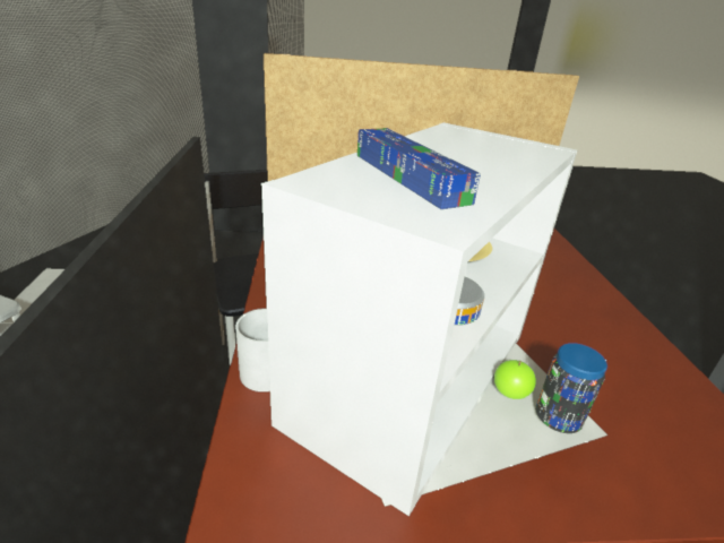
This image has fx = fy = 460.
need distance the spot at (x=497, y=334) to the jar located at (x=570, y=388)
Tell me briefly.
Just about 23.3 cm.
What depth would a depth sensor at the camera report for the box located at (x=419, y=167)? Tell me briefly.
Roughly 48.1 cm from the viewpoint.
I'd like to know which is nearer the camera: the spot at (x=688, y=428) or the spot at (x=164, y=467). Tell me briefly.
the spot at (x=688, y=428)
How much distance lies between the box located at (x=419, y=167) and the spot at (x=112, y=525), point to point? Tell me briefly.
Around 81.5 cm.
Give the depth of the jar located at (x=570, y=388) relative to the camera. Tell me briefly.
Estimated at 65.7 cm.
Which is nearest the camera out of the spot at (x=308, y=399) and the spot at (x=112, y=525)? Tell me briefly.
The spot at (x=308, y=399) is nearer the lens.
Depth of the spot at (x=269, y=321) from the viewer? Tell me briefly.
Roughly 57.8 cm from the viewpoint.
